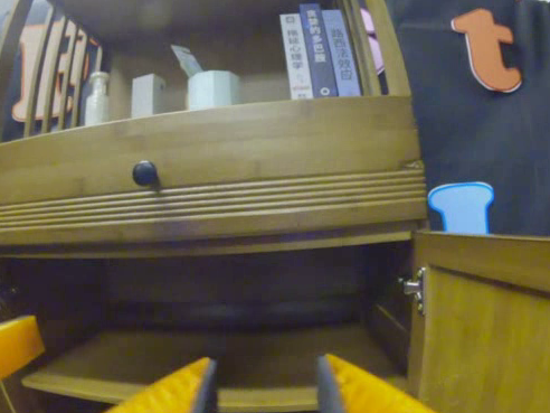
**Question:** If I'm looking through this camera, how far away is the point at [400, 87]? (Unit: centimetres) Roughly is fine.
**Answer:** around 37 cm

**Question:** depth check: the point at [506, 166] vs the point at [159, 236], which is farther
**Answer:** the point at [506, 166]

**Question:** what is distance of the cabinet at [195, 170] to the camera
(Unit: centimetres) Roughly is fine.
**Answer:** around 35 cm

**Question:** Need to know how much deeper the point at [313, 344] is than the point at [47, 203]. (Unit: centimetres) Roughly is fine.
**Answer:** around 22 cm

